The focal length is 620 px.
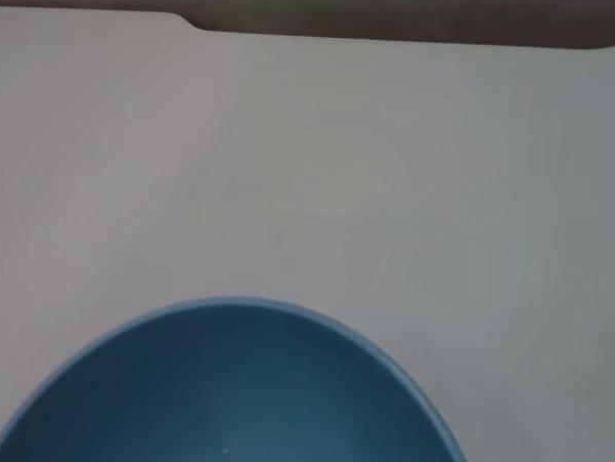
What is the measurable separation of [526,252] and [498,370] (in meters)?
0.073

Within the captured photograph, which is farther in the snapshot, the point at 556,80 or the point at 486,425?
the point at 556,80

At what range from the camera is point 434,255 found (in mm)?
349

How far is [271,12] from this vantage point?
1.808 feet

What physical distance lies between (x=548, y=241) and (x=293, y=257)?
0.143m

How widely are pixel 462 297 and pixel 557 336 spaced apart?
50 mm

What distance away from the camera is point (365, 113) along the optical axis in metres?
0.437

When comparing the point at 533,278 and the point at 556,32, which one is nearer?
the point at 533,278

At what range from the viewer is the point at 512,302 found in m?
0.322

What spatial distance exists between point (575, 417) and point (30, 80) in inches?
19.37

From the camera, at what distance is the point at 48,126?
0.493 metres

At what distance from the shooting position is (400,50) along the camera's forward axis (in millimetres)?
476

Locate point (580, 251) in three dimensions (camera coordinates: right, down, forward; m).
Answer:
(0.146, 0.011, 0.334)

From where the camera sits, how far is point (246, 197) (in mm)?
405

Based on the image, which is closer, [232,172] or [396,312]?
[396,312]

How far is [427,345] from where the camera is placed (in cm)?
31.6

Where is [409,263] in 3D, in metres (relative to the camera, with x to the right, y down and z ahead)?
(0.058, 0.018, 0.349)
